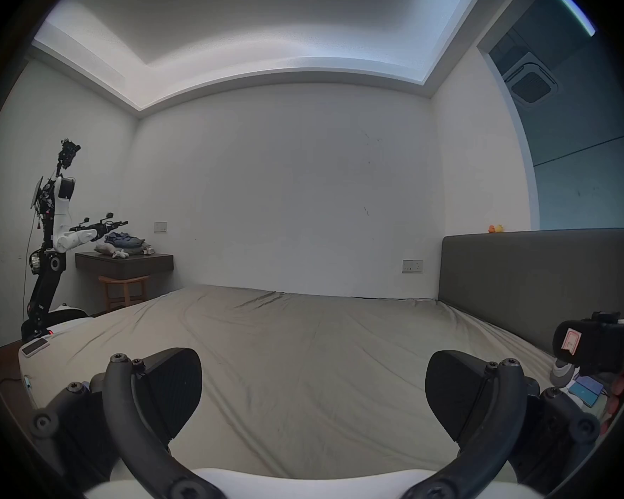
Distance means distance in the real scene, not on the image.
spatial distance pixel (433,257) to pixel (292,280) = 1.12m
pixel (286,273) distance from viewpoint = 1.46m
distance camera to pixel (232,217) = 1.46m
